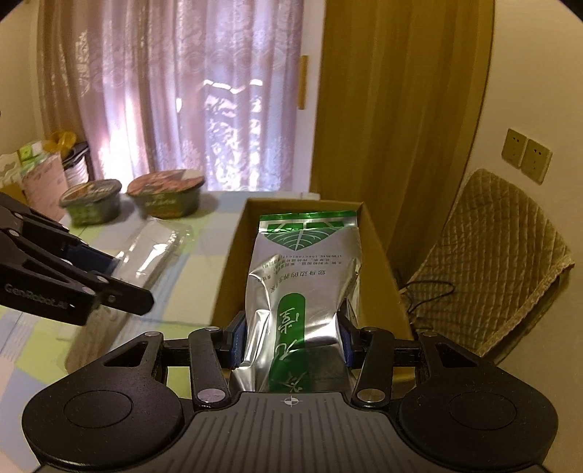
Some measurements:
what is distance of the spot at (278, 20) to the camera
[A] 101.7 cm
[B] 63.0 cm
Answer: [A] 101.7 cm
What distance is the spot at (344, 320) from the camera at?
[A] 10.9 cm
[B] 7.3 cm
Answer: [A] 10.9 cm
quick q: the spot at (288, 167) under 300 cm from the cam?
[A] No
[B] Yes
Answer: [B] Yes
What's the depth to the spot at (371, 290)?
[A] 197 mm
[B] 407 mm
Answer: [B] 407 mm
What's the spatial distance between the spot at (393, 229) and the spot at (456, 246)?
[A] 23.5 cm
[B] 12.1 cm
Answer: [A] 23.5 cm
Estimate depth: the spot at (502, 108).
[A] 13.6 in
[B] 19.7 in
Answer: [B] 19.7 in
